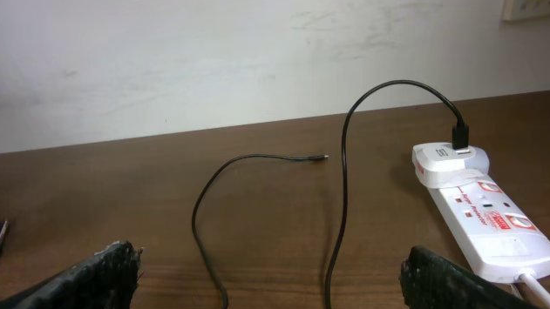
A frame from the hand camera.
- In terms of distance to the camera, which is greater: the surface at (166, 119) or the surface at (486, 272)?
- the surface at (166, 119)
- From the camera's point of view, is the surface at (368, 252) or the surface at (76, 221) farther away?
- the surface at (76, 221)
- Find the distance between the surface at (403, 154) and the camera. I need it in meters.
- 0.437 m
- Which is nearer to the camera, would you say: the surface at (539, 72) or the surface at (470, 141)?
- the surface at (470, 141)
